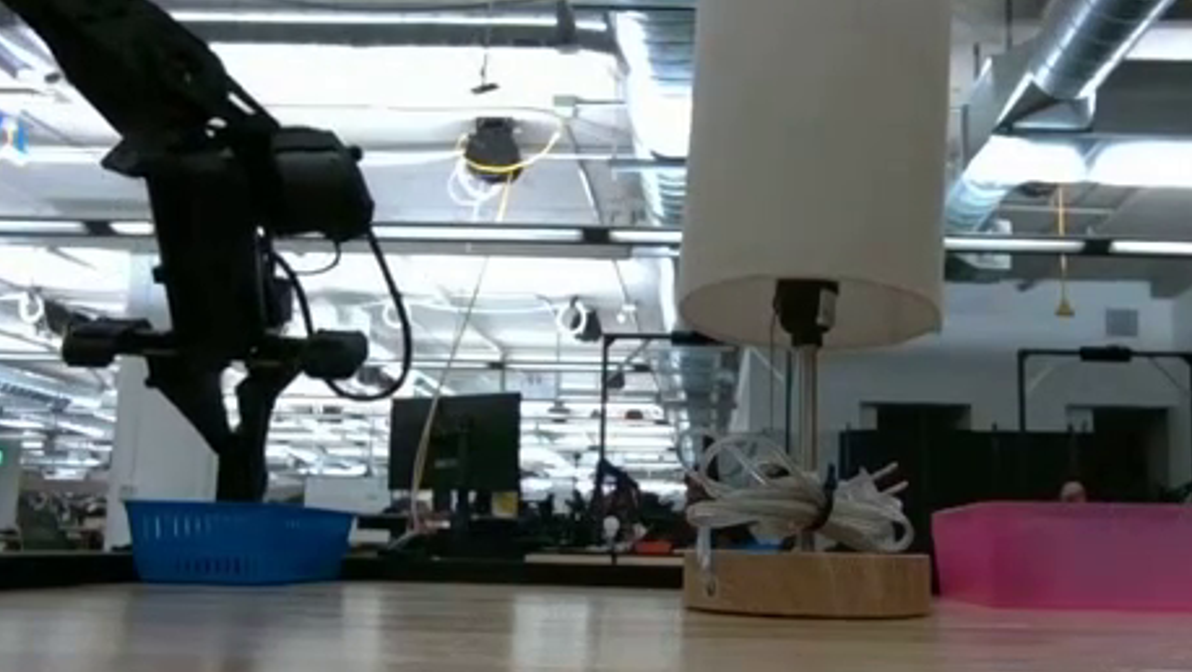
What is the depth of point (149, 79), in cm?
49.6
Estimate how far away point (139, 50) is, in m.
0.492
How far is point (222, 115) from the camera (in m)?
0.520
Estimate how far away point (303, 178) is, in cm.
56.8
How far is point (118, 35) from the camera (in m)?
0.484
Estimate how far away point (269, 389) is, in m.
0.572
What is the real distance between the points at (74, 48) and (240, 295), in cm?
15.7
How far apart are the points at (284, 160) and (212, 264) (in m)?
0.087
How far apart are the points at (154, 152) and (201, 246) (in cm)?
5.7
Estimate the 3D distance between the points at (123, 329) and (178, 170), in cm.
12.2
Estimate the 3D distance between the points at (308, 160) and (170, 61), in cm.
9.5
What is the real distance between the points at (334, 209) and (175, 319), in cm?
12.6
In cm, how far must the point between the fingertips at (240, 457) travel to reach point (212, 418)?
3.8
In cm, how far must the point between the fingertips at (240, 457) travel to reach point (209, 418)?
4.0
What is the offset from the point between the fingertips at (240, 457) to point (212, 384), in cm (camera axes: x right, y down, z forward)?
-0.8, -5.1, -2.2
